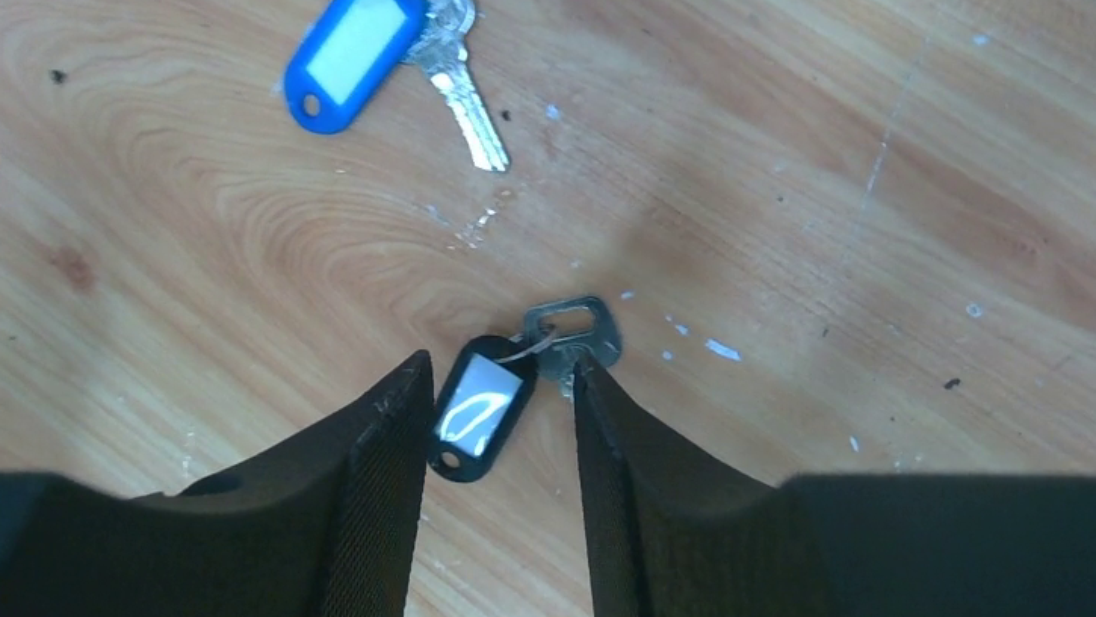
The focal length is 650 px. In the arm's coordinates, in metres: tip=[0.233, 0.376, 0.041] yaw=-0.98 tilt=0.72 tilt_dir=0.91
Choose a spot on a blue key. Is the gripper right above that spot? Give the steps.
Blue key: at (366, 31)
Going straight down, the gripper lands at: (524, 348)
Offset right in the picture ≈ -0.039 m
Offset up in the picture ≈ 0.079 m
Picture right, in the arm's axes = (cos(yaw), sin(yaw)) = (cos(-0.98), sin(-0.98)) = (0.557, -0.830)
Picture up, in the arm's axes = (-sin(yaw), cos(yaw)) = (0.830, 0.557)
Move = offset right × picture right + offset up × picture up = -0.039 × (0.557, -0.830) + 0.079 × (0.830, 0.557) = (0.044, 0.076) m
New position = tip + move = (0.233, 0.376) + (0.044, 0.076) = (0.277, 0.452) m
Distance to move = √(0.044² + 0.076²) = 0.088 m
Lined up (within 0.02 m)? 0.088 ≥ 0.02, so no
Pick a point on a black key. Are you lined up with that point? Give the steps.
Black key: at (487, 393)
Going straight down, the gripper lands at: (524, 348)
Offset right in the picture ≈ -0.010 m
Offset up in the picture ≈ -0.013 m
Picture right, in the arm's axes = (cos(yaw), sin(yaw)) = (cos(-0.98), sin(-0.98)) = (0.557, -0.830)
Picture up, in the arm's axes = (-sin(yaw), cos(yaw)) = (0.830, 0.557)
Move = offset right × picture right + offset up × picture up = -0.010 × (0.557, -0.830) + (-0.013) × (0.830, 0.557) = (-0.016, 0.001) m
New position = tip + move = (0.233, 0.376) + (-0.016, 0.001) = (0.217, 0.377) m
Distance to move = √((-0.016)² + 0.001²) = 0.016 m
Lined up (within 0.02 m)? 0.016 < 0.02, so yes
